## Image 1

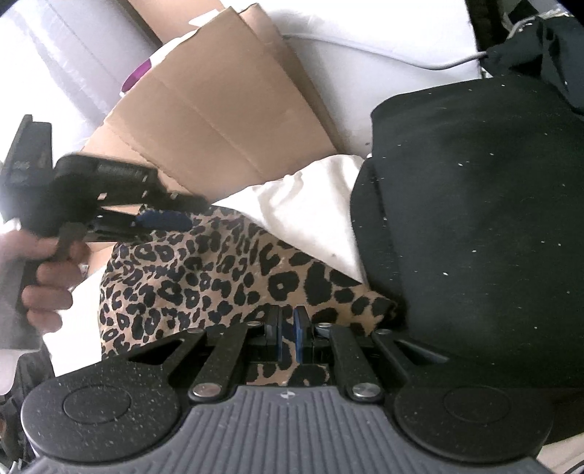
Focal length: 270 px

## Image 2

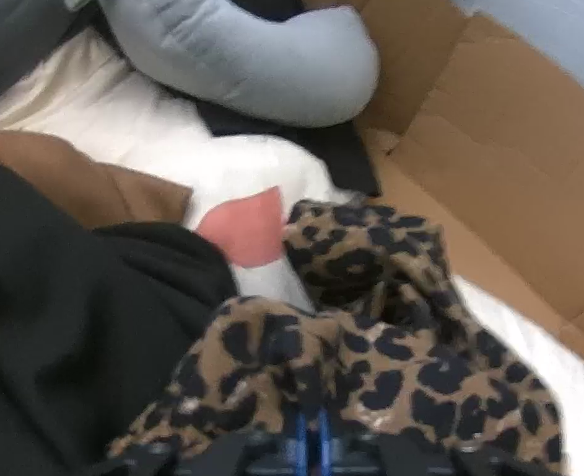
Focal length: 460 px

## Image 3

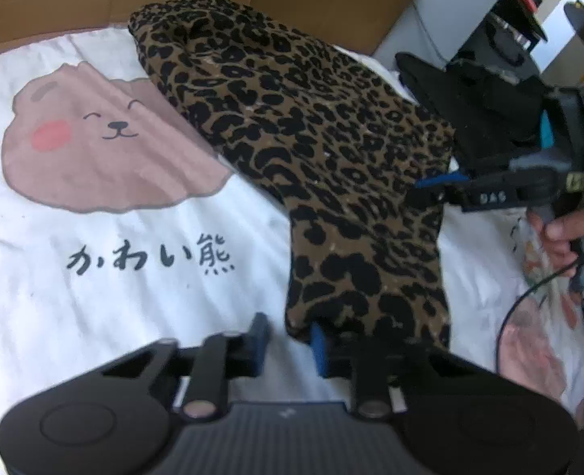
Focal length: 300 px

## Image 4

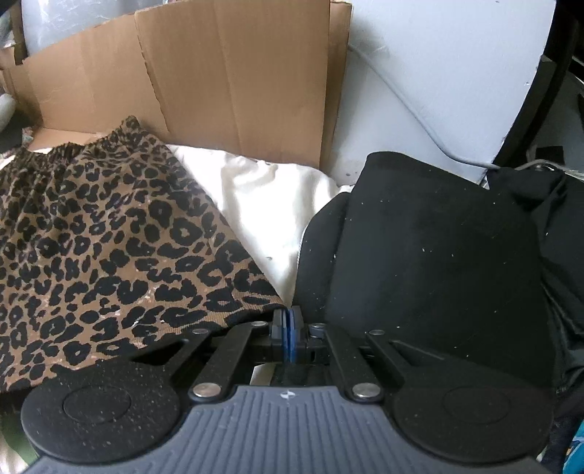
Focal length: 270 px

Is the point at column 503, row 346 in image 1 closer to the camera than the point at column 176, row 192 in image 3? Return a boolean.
true
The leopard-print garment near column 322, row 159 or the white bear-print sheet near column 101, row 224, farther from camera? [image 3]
the leopard-print garment
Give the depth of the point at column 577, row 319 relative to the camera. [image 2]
478 mm
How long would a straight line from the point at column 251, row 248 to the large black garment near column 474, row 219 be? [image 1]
199 mm
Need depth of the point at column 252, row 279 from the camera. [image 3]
160 mm
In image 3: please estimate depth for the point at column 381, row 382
69 mm
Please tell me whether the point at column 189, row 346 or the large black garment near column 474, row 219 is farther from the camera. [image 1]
the large black garment near column 474, row 219
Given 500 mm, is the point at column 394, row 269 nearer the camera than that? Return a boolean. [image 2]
true
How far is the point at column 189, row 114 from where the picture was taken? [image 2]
361 mm
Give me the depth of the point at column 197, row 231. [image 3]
161 mm
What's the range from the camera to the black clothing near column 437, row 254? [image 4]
212 mm
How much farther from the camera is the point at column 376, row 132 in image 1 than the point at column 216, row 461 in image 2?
173 mm
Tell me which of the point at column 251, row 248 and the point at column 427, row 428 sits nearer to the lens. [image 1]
the point at column 427, row 428
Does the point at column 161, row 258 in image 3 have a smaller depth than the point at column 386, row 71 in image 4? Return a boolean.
true
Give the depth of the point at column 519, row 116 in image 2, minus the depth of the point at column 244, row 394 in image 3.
312 mm
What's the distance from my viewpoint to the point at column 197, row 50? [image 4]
216 mm
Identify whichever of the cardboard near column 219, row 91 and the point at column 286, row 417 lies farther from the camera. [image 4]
the cardboard near column 219, row 91
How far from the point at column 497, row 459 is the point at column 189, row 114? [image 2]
341 mm
